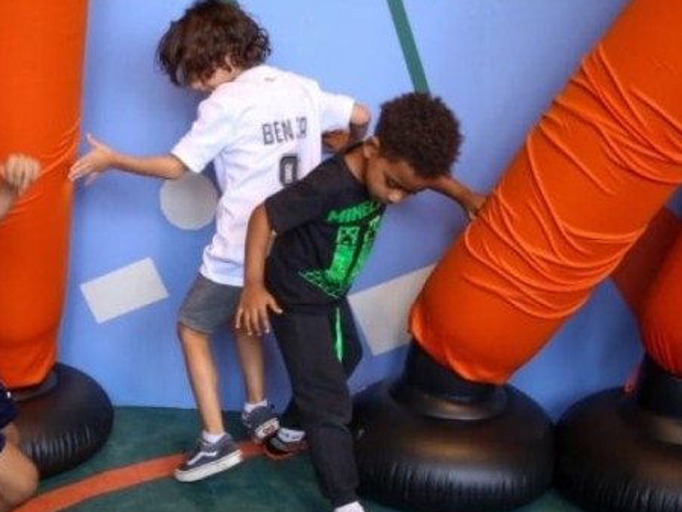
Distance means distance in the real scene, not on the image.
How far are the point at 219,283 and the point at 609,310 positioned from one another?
3.94 feet

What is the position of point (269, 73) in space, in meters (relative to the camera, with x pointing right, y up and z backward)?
(-0.20, 0.52, -2.87)

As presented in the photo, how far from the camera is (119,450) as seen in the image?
321 cm

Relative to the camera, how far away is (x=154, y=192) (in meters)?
3.27

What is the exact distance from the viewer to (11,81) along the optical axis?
258cm

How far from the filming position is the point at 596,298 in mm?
3215

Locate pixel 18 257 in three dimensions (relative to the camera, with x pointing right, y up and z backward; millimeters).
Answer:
(-895, -5, -2799)

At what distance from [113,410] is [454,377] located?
1.15 m

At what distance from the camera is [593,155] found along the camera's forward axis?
249cm

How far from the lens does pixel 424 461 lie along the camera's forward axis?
2807 millimetres

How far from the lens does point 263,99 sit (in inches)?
111

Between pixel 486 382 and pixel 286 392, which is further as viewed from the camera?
pixel 286 392

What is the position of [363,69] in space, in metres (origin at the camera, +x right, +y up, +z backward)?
(0.07, 0.57, -3.11)

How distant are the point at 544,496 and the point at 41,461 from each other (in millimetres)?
1441

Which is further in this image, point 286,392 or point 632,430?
point 286,392

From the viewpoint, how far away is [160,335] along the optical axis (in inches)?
135

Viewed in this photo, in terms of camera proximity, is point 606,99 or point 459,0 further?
point 459,0

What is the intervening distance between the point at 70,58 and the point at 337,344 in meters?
1.06

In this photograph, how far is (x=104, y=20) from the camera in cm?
315

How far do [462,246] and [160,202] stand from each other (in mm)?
1050

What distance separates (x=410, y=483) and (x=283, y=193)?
86 centimetres
